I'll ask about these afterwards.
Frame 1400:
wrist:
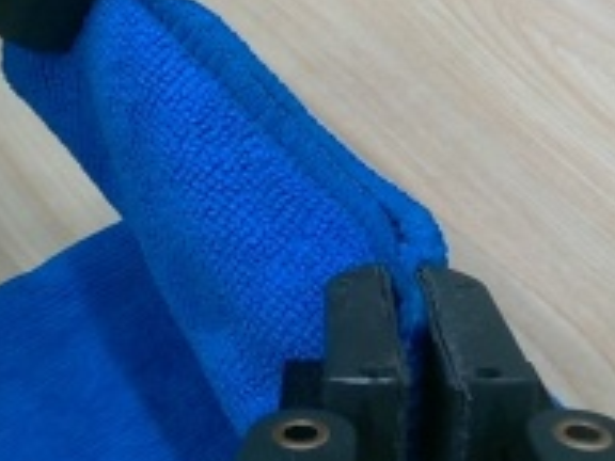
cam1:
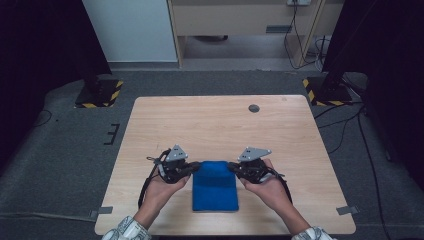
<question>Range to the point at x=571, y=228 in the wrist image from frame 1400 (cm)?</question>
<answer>22.8</answer>
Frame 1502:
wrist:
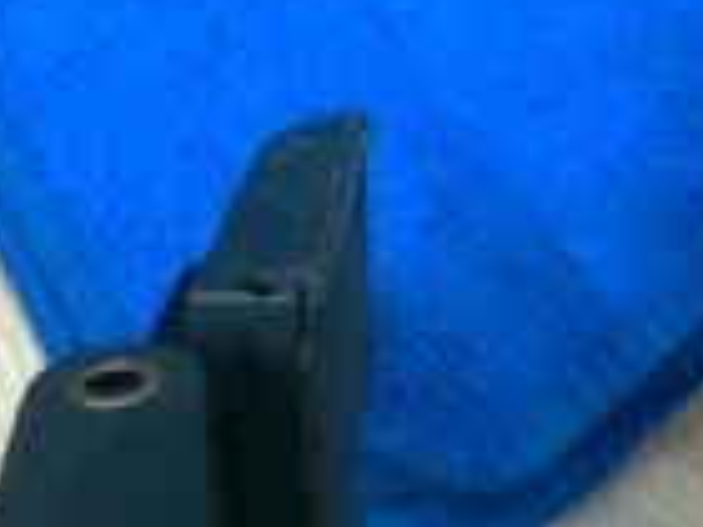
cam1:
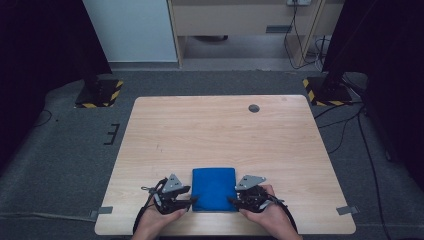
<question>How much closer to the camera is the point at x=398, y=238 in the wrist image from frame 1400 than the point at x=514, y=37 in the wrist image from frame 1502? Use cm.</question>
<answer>2.6</answer>
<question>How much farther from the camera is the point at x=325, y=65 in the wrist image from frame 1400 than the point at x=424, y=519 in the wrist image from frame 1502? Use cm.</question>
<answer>17.7</answer>
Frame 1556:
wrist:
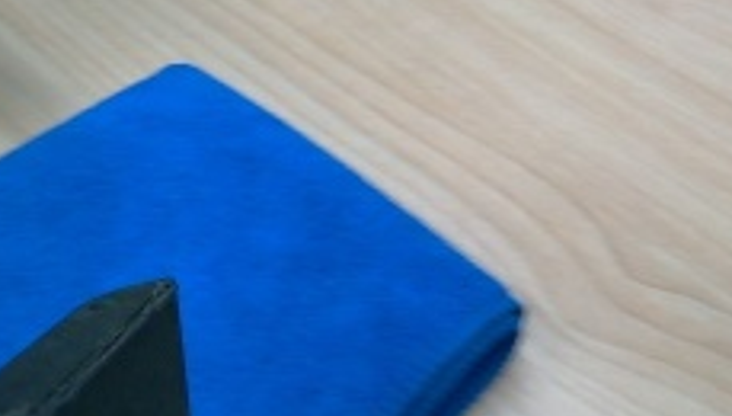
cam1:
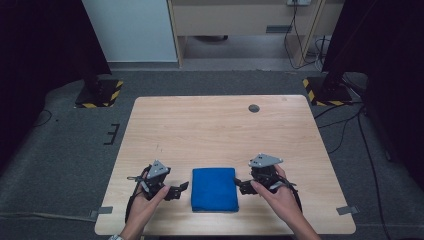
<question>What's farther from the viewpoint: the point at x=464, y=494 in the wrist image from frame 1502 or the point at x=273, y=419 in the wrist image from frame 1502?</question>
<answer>point at x=464, y=494 in the wrist image from frame 1502</answer>
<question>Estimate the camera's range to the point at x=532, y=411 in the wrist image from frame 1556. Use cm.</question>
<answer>17.4</answer>
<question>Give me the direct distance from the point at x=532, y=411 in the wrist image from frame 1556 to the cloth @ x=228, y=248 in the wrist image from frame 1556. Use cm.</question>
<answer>9.3</answer>
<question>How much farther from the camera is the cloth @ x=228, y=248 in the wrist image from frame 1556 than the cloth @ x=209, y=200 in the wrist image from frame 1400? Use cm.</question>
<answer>8.6</answer>
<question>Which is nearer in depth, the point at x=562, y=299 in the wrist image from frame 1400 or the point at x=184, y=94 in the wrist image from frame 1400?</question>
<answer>point at x=184, y=94 in the wrist image from frame 1400</answer>
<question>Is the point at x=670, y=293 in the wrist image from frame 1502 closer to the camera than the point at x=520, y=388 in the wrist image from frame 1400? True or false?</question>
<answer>False</answer>
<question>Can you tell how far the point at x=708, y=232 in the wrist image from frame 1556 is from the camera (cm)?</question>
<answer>20.4</answer>
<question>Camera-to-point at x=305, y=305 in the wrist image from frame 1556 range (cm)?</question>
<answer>17.8</answer>
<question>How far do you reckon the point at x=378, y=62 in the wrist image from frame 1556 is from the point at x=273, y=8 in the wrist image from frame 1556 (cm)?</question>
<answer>5.6</answer>
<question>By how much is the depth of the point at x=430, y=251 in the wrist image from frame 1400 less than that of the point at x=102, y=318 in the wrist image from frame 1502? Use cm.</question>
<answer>2.0</answer>
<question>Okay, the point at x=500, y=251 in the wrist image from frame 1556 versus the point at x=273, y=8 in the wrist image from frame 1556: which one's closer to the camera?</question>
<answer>point at x=500, y=251 in the wrist image from frame 1556</answer>
